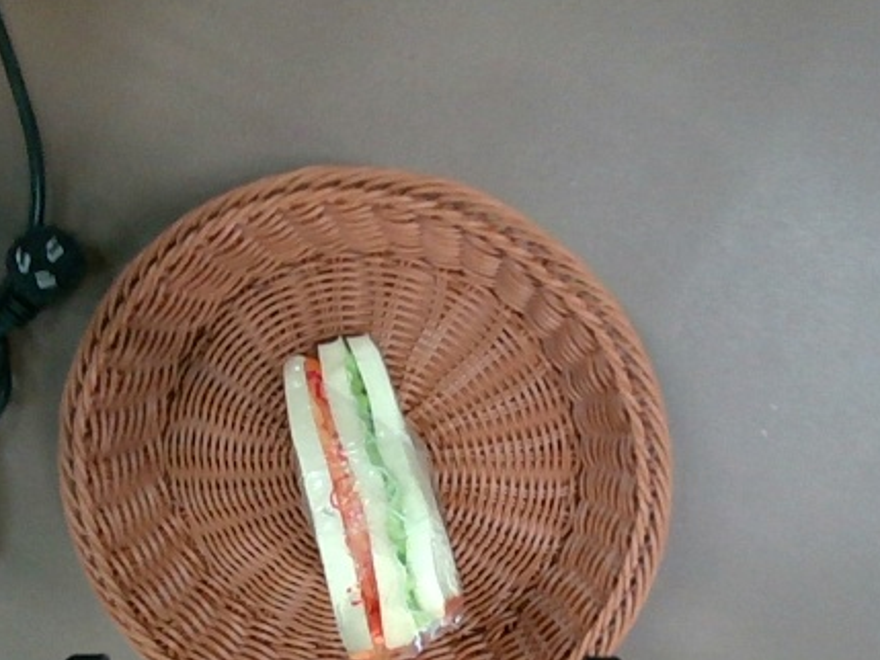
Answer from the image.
Which of these is longer in real life, the sandwich or the reddish-brown wicker basket at 522,372?
[A] the sandwich [B] the reddish-brown wicker basket
Answer: B
Moving the reddish-brown wicker basket at 522,372 toward the sandwich: is that a move to the left or to the right in this view?
[A] right [B] left
Answer: B
Vertically in the image, from the sandwich to the reddish-brown wicker basket at 522,372: up or down?
[A] down [B] up
Answer: B
